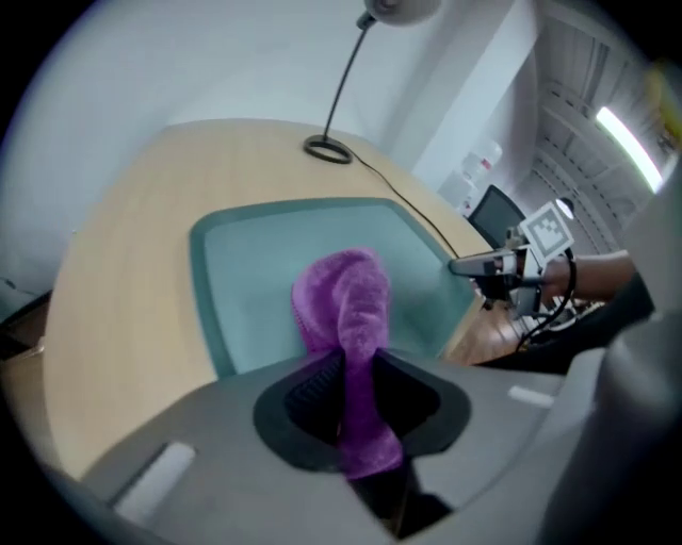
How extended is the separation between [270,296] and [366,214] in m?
0.200

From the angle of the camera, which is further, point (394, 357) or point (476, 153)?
point (476, 153)

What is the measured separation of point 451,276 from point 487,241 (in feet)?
3.638

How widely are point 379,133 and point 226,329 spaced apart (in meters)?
1.150

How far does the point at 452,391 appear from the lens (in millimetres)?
45

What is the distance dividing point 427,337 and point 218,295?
0.211m

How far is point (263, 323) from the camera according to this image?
116 mm

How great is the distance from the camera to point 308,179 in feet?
0.882

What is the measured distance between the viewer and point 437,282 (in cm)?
22.2

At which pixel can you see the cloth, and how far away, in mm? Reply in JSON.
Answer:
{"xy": [346, 303], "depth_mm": 122}

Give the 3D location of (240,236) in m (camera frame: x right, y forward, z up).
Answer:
(-0.114, 0.152, 0.037)

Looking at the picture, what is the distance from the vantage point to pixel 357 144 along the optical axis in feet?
1.891

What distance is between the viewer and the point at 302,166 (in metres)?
0.292

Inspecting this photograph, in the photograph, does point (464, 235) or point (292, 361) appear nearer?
point (292, 361)

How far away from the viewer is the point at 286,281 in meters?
0.144

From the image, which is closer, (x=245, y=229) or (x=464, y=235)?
(x=245, y=229)

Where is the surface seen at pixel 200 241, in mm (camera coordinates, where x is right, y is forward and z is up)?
(-147, 129, 31)

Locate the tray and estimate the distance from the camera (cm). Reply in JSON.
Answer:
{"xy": [268, 277], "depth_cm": 13.9}

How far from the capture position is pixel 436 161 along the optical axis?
893mm
